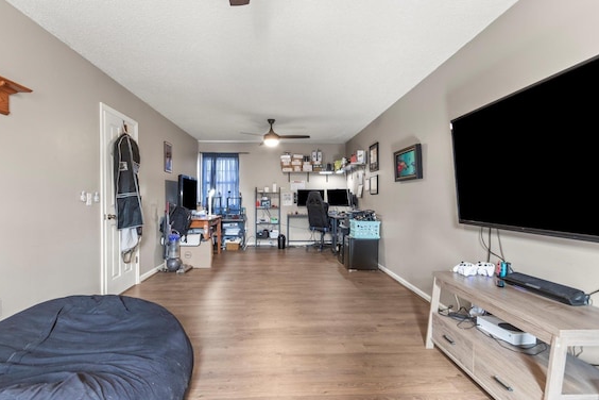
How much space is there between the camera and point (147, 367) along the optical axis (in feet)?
3.94

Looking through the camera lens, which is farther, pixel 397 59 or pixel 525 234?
pixel 397 59

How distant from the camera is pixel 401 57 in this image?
2668 mm

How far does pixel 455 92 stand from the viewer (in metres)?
2.55

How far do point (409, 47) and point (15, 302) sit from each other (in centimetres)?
379

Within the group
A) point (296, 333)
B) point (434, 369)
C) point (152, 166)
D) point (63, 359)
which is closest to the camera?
point (63, 359)

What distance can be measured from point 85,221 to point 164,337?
185 centimetres

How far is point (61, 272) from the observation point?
225cm

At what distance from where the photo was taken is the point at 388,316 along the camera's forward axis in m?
2.64

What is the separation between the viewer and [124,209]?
2.97 meters

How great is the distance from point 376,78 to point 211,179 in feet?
14.6

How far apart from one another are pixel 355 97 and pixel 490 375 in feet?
10.5

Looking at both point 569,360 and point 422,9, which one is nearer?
point 569,360

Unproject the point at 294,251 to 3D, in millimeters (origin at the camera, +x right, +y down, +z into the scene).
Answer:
(-120, 1129, 5819)

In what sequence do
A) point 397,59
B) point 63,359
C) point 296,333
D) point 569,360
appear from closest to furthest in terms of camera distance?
1. point 63,359
2. point 569,360
3. point 296,333
4. point 397,59

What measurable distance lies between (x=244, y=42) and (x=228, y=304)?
259 cm

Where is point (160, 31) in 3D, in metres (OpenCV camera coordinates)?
(-1.14, -1.38, 2.14)

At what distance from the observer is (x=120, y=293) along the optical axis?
308 cm

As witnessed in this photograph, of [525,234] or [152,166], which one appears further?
[152,166]

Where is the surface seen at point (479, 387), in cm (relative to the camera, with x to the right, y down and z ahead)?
(110, 115, 169)

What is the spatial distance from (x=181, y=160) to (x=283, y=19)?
3.84 m

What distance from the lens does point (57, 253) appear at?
2206 millimetres

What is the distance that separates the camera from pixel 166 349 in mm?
1371
